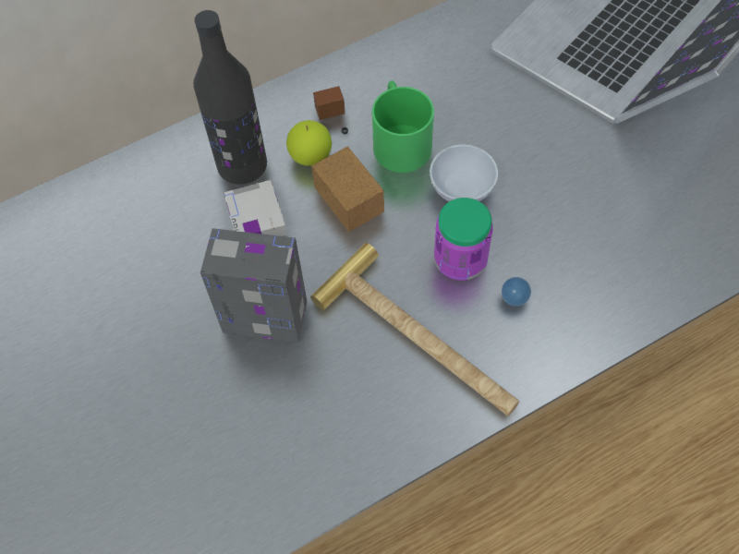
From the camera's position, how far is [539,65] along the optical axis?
149.0cm

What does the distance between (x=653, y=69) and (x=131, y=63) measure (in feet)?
2.797

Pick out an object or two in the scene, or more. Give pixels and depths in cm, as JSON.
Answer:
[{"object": "bottle", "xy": [227, 106], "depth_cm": 125.4}, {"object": "jar", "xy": [463, 238], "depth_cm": 123.4}]

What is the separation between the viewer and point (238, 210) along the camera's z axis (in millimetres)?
1354

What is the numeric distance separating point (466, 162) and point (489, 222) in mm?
186

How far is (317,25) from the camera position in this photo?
5.829ft

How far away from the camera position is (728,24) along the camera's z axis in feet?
4.512

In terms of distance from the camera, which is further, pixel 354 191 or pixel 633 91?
pixel 633 91

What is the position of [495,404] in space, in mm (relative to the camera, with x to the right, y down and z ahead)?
(161, 163, 1219)

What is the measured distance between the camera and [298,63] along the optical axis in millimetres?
1834

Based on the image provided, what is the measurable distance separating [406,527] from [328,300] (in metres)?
0.959

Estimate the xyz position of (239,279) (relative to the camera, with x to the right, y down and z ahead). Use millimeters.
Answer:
(-156, 3, 1145)

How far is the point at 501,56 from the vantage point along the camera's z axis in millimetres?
1509

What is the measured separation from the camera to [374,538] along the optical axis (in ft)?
6.820

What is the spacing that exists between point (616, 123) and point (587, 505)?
0.992 metres

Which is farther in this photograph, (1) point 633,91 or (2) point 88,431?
(1) point 633,91

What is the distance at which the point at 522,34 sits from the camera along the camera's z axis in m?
1.521
